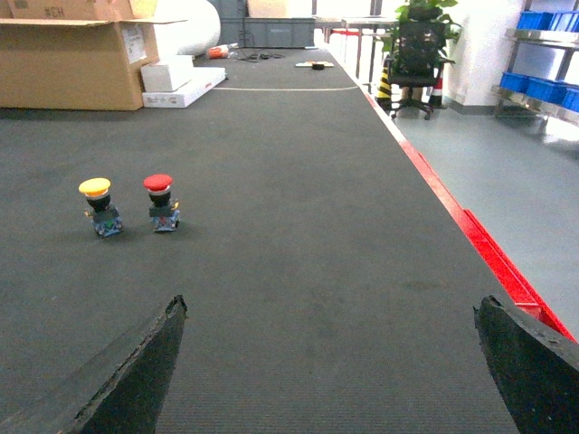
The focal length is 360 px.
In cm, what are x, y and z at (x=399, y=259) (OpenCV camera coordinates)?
(13.7, 4.5, 47.9)

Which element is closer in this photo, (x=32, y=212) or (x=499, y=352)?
(x=499, y=352)

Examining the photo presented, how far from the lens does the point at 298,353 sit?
1.139 feet

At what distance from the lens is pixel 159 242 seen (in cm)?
50.4

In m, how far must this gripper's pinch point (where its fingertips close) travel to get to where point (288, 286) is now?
0.33

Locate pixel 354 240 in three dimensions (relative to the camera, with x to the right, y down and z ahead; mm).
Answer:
(84, 22, 518)

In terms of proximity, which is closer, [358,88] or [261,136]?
[261,136]

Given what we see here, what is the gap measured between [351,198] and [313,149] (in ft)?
0.84

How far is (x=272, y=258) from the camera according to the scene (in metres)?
0.48

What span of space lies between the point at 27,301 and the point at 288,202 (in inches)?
14.91

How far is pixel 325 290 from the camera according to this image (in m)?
0.42

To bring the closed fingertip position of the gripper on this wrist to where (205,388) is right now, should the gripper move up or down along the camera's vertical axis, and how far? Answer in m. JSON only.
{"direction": "down", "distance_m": 0.120}

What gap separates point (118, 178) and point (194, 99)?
2.082ft

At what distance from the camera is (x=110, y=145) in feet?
2.83

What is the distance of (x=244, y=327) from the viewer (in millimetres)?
373

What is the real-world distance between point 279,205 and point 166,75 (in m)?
0.77

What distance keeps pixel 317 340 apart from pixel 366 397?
0.07 metres

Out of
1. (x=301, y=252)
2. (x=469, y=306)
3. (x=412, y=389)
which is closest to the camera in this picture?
(x=412, y=389)

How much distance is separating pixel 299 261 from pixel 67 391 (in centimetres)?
40.8

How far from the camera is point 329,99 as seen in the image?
1.29 m

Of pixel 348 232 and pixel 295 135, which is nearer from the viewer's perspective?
pixel 348 232

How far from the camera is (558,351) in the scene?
2.99 inches

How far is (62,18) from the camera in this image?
40.19 inches

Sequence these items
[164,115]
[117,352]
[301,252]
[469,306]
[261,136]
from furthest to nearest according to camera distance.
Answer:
[164,115]
[261,136]
[301,252]
[469,306]
[117,352]

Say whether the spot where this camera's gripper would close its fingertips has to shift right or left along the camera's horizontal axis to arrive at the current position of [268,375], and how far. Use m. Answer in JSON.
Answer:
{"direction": "left", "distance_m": 0.033}

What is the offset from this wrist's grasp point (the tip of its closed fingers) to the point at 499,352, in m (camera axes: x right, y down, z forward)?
(0.042, 0.009, -0.012)

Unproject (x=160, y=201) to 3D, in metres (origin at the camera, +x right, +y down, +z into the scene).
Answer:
(-0.185, -0.033, 0.502)
